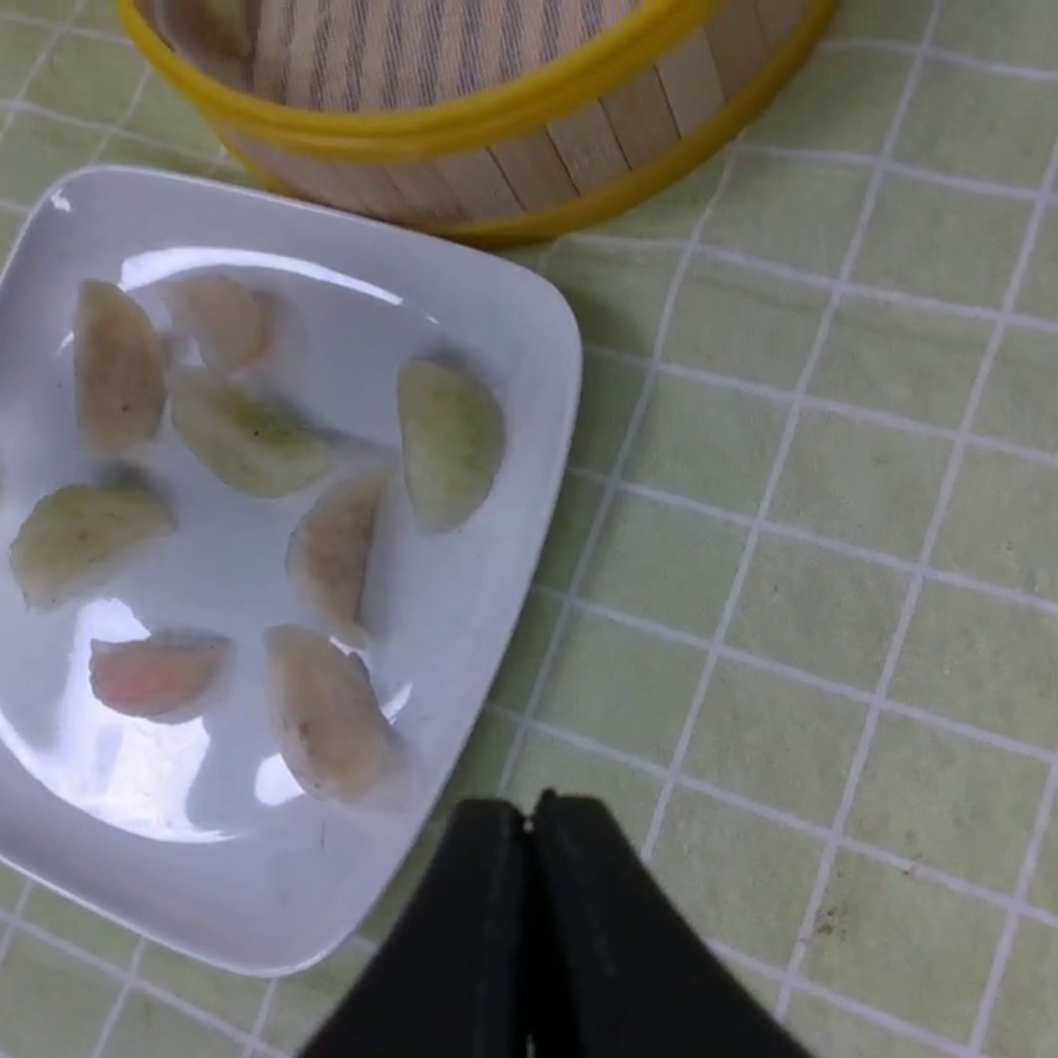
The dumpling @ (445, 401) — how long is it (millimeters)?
Roughly 51 mm.
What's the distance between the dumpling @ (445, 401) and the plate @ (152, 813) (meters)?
Roughly 0.167 m.
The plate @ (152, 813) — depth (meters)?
Close to 0.442 m.
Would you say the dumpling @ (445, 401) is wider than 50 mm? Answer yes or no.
no
